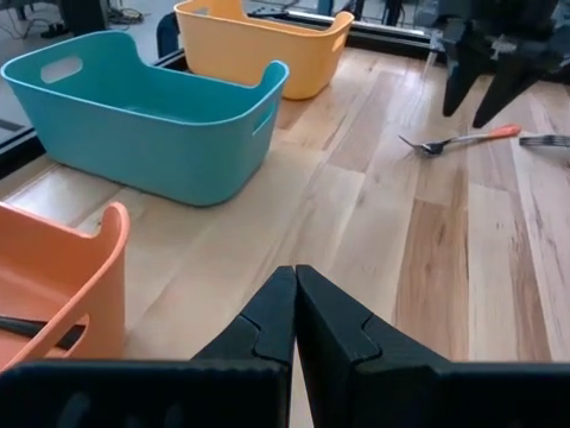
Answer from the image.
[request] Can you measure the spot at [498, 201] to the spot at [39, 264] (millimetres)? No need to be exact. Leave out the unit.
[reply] 345
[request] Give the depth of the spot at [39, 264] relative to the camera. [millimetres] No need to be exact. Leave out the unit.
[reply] 210
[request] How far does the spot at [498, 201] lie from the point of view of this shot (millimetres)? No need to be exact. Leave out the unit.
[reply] 334
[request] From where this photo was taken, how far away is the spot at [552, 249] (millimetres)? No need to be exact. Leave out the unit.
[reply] 293
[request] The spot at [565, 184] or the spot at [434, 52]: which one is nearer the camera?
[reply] spot at [565, 184]
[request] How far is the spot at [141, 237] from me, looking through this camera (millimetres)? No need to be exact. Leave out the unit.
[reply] 260
